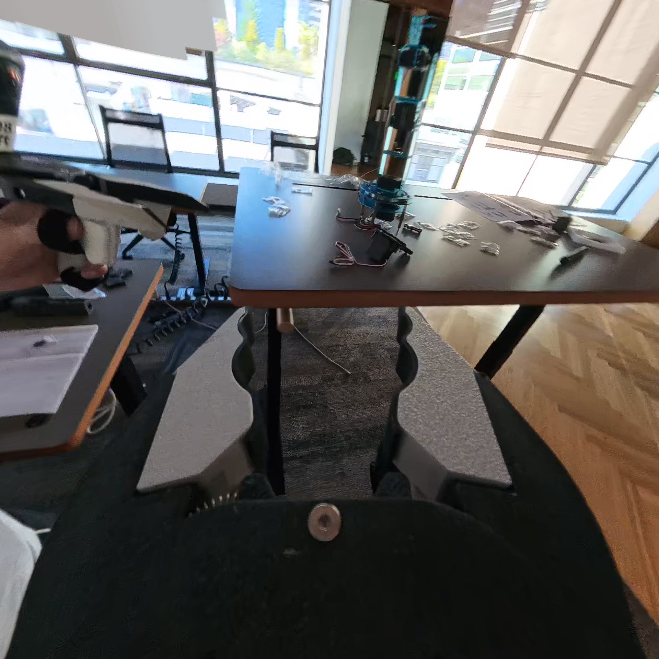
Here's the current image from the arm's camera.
**Question:** Let me know the depth of point (163,184). Round it. Reply in plain English.
**Answer:** The depth is 1.8 m.

**Question:** Which would the camera see as farther away: the black servo seen at (386,246) or the blue tower seen at (385,199)? Reply in plain English.
**Answer:** The blue tower is further.

**Question:** How far off is point (341,207) from whoever took this picture? Round it. Reply in plain English.
**Answer:** The camera is 0.7 m from point (341,207).

